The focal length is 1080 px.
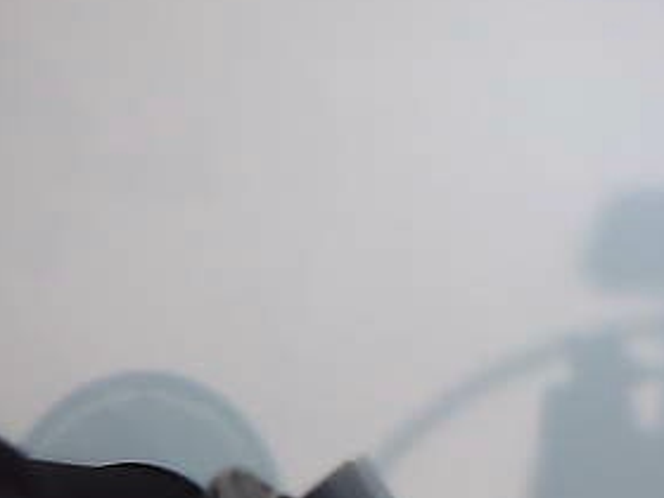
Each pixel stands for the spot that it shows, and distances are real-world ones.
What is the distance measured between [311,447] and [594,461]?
0.251 feet

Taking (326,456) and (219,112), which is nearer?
(326,456)

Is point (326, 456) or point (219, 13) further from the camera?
point (219, 13)

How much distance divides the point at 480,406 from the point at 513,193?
60 millimetres

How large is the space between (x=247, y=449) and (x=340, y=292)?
2.04 inches

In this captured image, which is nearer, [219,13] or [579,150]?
[579,150]

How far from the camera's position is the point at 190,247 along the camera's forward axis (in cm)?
33.1

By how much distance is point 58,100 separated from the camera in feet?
1.18

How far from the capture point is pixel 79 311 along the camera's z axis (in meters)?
0.34

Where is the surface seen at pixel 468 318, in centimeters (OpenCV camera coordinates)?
(3.8, 1.9, 29.8)

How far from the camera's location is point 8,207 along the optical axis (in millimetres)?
356

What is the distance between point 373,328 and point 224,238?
2.21 inches

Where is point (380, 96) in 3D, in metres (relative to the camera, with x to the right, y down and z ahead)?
(0.015, -0.046, 0.323)

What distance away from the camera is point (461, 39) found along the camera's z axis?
0.32 metres

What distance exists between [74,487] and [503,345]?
123 mm

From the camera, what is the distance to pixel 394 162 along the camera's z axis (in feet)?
1.04

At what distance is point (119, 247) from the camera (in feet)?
1.11

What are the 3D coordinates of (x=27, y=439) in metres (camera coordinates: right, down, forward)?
(-0.094, 0.059, 0.332)

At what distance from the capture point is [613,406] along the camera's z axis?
0.28 m

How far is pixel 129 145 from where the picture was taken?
0.35m

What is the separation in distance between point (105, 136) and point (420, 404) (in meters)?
0.14
